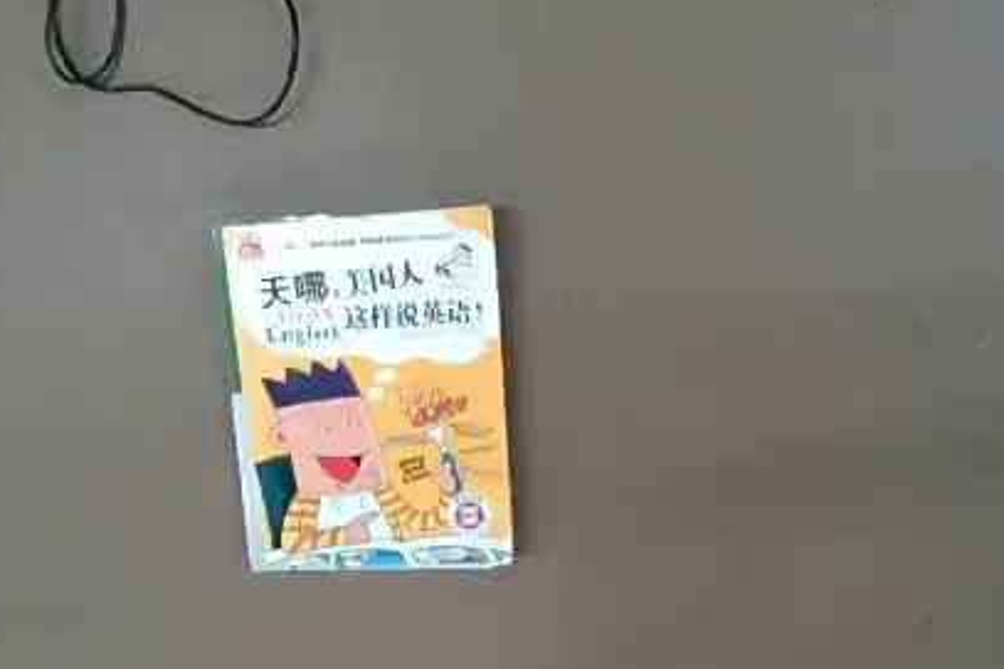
1. Please work out how wide the yellow-orange cartoon book is.
[A] 5 inches
[B] 7 inches
[B] 7 inches
